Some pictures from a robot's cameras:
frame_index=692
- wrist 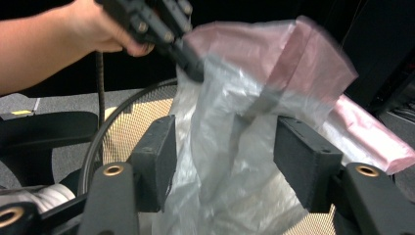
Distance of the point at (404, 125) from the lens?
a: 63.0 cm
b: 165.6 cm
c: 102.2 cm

b

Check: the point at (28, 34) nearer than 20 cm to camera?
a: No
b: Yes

a

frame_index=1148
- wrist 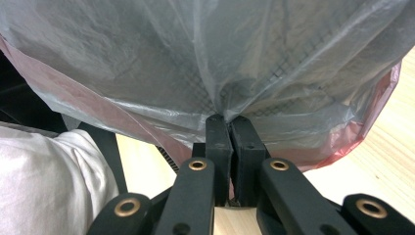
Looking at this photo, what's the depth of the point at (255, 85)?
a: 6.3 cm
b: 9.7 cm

b

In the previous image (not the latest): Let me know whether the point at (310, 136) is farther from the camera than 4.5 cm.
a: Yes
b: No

a

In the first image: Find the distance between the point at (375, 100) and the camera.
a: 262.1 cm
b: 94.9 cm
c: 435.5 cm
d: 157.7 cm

d

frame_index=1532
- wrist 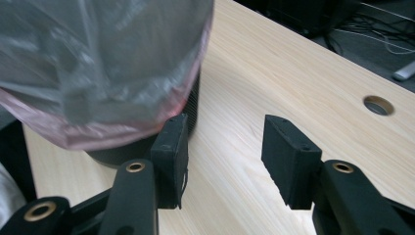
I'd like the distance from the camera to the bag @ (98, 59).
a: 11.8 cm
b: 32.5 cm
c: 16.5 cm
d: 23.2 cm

a

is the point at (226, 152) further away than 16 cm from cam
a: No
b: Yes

b

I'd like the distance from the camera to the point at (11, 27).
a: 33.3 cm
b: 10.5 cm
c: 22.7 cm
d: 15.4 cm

b

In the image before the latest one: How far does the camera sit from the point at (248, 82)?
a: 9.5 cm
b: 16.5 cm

a

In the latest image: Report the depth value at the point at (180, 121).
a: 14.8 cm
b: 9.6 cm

b

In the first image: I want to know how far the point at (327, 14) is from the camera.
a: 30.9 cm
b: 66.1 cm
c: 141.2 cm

c

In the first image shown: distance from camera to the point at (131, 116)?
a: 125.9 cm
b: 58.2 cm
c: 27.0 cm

b

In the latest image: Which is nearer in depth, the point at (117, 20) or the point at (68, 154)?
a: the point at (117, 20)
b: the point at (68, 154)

a

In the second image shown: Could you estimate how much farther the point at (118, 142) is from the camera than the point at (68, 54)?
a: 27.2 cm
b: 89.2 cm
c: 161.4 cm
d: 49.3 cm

a

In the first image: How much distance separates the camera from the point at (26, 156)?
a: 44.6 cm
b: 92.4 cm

a

